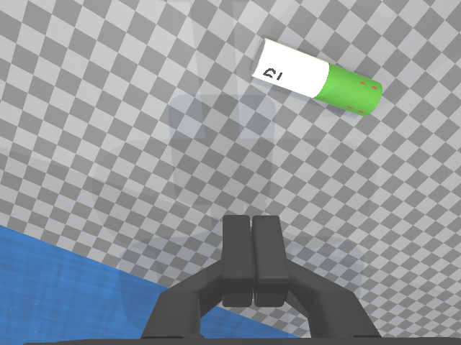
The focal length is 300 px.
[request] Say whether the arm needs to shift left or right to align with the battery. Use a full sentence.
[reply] To reach the battery, the hand has to go right.
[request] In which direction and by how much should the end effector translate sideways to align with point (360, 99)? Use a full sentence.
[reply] The lateral move that lines the hand up with point (360, 99) is 43 mm to the right.
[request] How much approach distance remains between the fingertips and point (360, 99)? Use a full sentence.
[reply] Ignoring sideways offset, point (360, 99) is ahead of the fingertips along the tool axis by 28 mm.
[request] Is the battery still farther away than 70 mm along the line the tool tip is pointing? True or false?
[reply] False.
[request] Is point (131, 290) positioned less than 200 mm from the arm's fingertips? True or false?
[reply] True.
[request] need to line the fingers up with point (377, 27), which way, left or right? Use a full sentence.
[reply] Compared with the jaws, point (377, 27) is off to the right.
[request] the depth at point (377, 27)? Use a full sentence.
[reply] In this image, the depth of point (377, 27) is roughly 117 mm.
